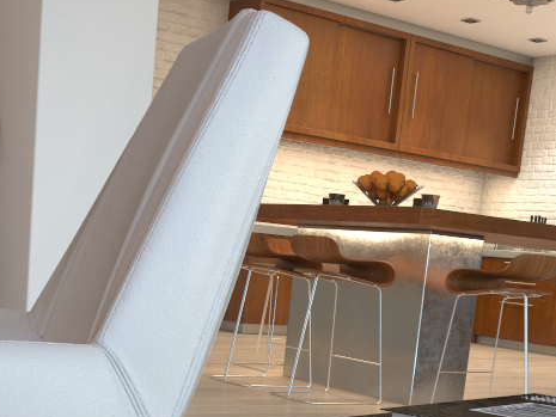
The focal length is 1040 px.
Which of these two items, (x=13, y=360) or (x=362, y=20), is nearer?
(x=13, y=360)

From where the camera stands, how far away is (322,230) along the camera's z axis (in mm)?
5717

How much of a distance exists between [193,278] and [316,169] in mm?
8555

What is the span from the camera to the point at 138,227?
1492 millimetres

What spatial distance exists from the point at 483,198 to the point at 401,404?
647 centimetres

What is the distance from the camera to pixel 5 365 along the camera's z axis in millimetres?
1232

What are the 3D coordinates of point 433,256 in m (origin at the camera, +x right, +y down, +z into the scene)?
(0.74, 0.23, 5.09)

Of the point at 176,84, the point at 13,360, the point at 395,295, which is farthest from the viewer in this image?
the point at 395,295

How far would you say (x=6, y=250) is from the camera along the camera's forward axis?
3844mm

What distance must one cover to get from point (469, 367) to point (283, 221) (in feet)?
8.27

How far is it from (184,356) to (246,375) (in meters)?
4.28

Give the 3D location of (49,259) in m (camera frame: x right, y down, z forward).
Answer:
(-0.81, 0.18, 3.73)

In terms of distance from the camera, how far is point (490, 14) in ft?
31.1

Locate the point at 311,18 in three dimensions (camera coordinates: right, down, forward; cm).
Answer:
(27, -154, 935)

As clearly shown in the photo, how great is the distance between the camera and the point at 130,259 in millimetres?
1437

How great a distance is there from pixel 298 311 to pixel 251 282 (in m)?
3.02

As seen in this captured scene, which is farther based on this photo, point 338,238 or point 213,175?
point 338,238

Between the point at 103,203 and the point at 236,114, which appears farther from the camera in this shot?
the point at 103,203

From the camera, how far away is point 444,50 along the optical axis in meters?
10.3

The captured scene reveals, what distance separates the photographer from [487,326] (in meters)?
10.2

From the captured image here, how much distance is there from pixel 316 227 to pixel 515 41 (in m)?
5.27

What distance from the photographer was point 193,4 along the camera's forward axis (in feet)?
30.0

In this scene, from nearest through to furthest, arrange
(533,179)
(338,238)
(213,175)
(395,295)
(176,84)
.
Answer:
(213,175) → (176,84) → (395,295) → (338,238) → (533,179)
